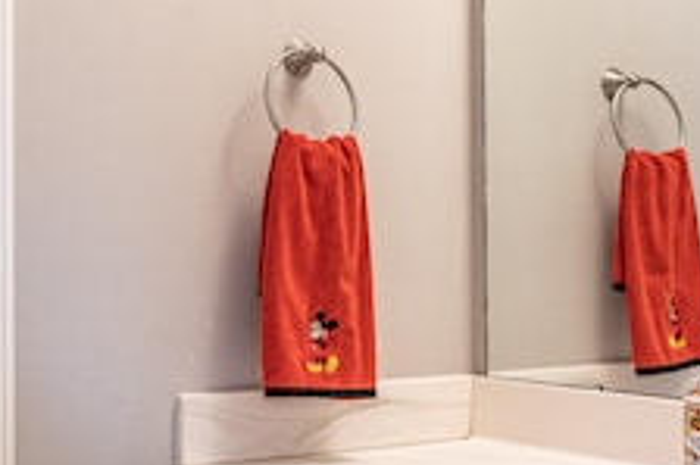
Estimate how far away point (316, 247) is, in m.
1.805
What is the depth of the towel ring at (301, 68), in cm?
188.9
